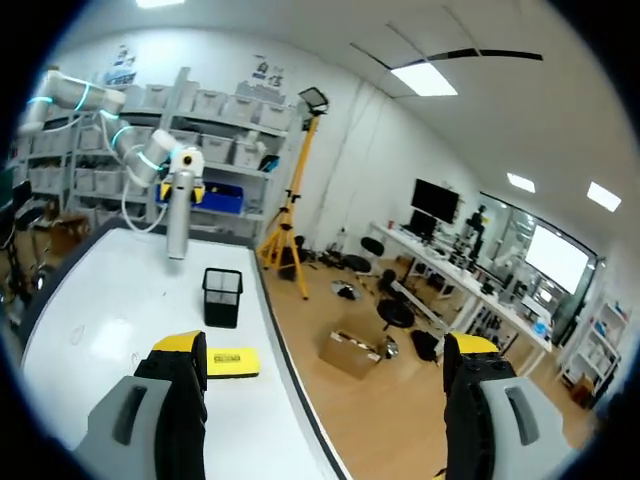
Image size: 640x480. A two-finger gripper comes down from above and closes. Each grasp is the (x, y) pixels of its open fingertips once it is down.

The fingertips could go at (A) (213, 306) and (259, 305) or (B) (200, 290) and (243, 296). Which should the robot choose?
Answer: B

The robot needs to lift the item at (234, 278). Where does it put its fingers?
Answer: [[200, 287], [243, 294]]

